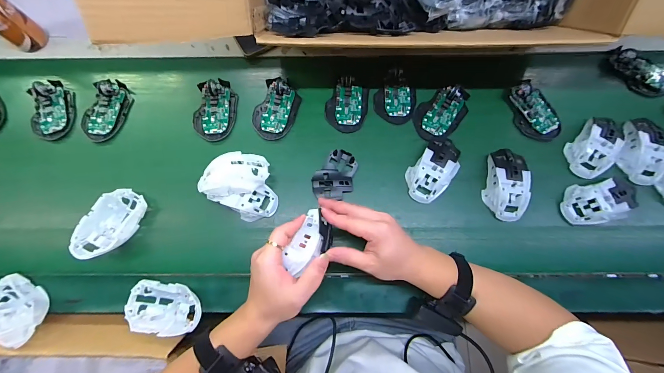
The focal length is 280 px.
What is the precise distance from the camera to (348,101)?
0.506 meters

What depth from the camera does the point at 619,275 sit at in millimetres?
423

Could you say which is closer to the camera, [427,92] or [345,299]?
[345,299]

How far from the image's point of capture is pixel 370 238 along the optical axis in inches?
13.95

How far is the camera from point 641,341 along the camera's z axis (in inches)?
33.37

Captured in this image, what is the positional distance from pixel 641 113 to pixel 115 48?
0.966 m

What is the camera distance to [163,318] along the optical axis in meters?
0.405

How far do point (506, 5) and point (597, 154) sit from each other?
0.277m

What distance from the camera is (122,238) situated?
43.7 cm

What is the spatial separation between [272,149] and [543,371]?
464 mm

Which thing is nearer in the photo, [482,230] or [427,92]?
[482,230]

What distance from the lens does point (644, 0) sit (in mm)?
549

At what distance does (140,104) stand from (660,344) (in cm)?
145.6

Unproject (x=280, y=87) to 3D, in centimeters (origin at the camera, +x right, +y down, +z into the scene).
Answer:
(-9.0, -17.6, 50.2)

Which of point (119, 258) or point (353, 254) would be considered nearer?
point (353, 254)

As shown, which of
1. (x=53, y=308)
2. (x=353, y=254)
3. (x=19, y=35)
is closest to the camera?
(x=353, y=254)

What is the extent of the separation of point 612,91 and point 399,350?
61.7 centimetres

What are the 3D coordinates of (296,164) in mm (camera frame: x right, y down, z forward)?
(-61, -37, 485)

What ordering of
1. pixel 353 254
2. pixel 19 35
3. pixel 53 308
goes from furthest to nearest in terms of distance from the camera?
1. pixel 19 35
2. pixel 53 308
3. pixel 353 254

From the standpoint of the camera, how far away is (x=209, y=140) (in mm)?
499

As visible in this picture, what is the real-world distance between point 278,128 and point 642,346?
1228 mm

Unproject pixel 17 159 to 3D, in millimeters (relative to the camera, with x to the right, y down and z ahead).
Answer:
(-544, -47, 491)

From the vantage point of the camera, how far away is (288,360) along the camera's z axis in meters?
0.538
